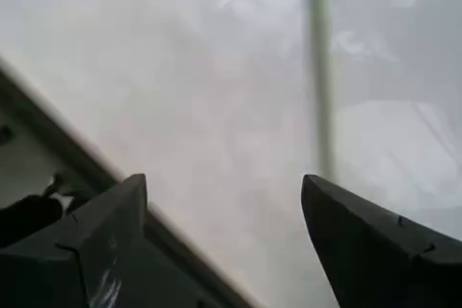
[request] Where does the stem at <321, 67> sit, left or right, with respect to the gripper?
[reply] right
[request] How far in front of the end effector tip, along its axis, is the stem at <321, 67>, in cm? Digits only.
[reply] 6.9
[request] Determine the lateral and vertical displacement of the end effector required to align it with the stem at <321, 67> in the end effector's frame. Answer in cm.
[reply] right 5.4 / up 3.2
